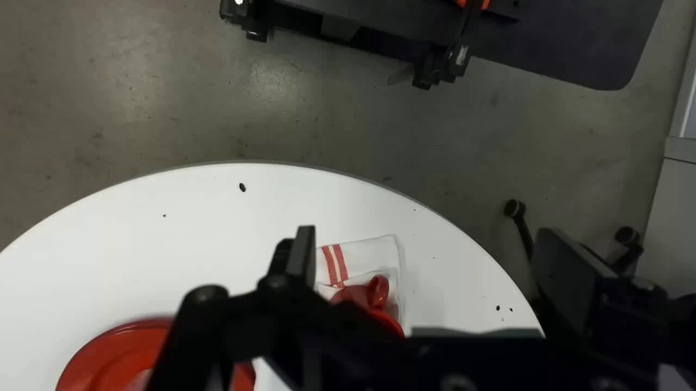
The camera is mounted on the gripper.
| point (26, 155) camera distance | 115 centimeters |
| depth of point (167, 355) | 9 centimeters |
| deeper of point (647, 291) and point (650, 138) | point (650, 138) |
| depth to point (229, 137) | 118 centimeters |
